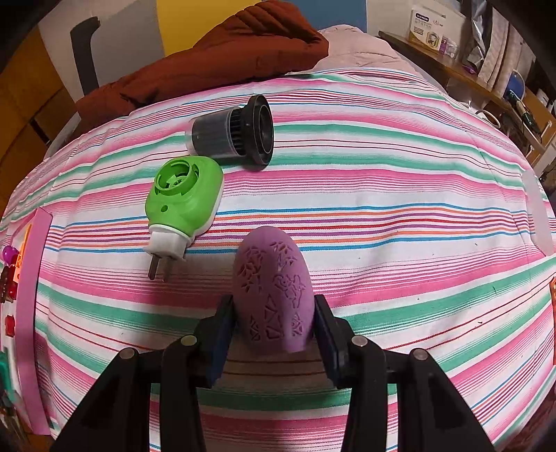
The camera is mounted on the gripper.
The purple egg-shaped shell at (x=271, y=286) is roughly 0.04 meters across.
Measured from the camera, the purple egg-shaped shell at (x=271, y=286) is 0.10 meters away.
